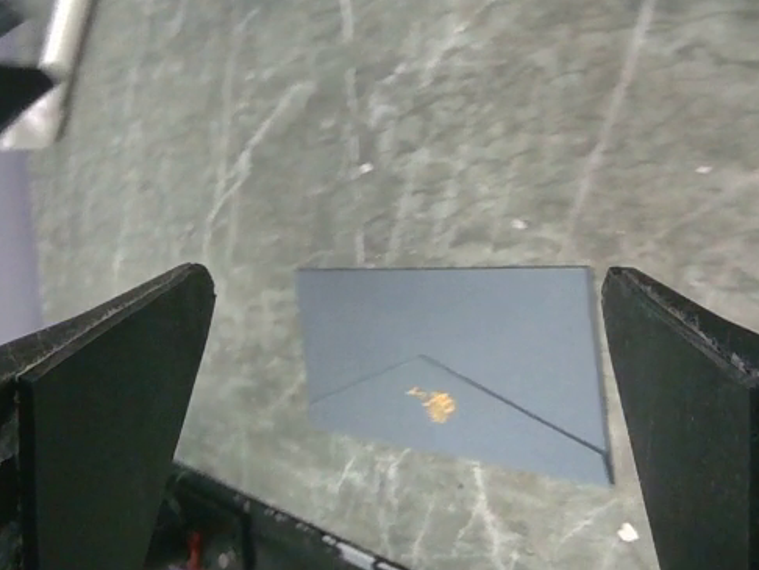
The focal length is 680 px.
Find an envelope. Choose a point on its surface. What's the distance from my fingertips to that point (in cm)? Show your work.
Where the fingertips would meet: at (407, 279), depth ≈ 14.9 cm
Envelope: at (463, 345), depth ≈ 38.4 cm
Forward = object depth - fingertip depth = 38.4 - 14.9 = 23.5 cm
Right of the fingertips ≈ 2.2 cm
Down from the fingertips ≈ 6.7 cm
Straight-line distance = sqrt(forward^2 + right^2 + down^2) = sqrt(23.5^2 + 2.2^2 + 6.7^2) = 24.5 cm
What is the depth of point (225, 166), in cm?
51.0
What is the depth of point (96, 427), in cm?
9.8
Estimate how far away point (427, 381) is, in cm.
40.2
